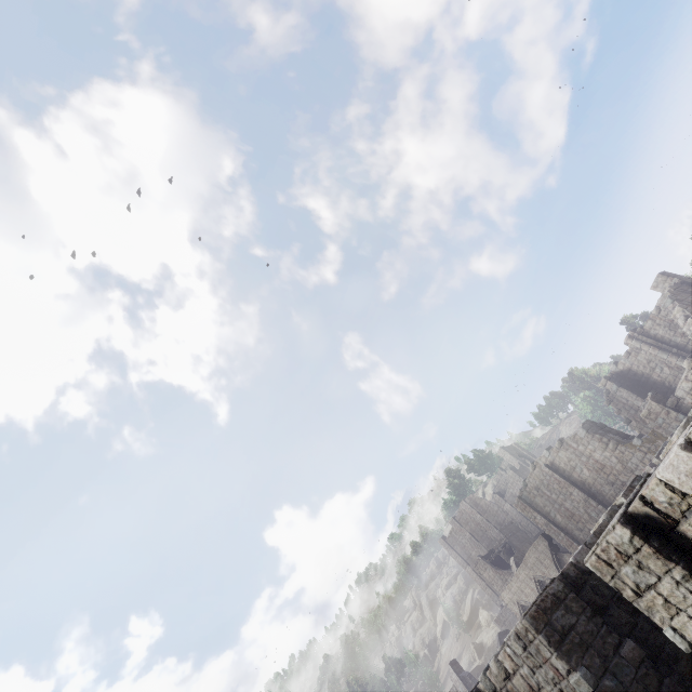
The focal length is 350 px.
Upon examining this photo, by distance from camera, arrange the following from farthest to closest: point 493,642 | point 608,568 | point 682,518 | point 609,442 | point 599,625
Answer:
point 493,642 → point 609,442 → point 599,625 → point 608,568 → point 682,518

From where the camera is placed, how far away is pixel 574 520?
91.2ft

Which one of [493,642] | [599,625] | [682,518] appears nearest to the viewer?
[682,518]

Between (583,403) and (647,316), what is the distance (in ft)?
77.9

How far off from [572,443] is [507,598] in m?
19.8

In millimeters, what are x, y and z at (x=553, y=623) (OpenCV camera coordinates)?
(4105, 5498, 6859)

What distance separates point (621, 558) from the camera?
16.0 ft

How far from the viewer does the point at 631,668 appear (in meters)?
6.29

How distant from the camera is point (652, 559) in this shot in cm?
449

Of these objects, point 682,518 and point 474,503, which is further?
point 474,503

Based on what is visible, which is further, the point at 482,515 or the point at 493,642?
the point at 493,642

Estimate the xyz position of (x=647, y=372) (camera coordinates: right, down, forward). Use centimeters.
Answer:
(2520, 222, 2895)

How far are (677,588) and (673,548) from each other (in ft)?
1.58

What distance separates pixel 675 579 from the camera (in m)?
4.34

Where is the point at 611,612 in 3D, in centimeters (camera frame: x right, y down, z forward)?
(558, 561, 728)

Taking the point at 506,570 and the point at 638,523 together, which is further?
the point at 506,570

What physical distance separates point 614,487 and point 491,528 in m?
37.2

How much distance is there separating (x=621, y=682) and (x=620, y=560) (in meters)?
3.34

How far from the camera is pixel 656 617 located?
4.76m

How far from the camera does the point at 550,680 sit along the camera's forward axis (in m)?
6.80

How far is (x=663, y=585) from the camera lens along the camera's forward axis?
4.50 metres

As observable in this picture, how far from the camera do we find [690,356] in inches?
764

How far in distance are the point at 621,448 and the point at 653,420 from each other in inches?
130
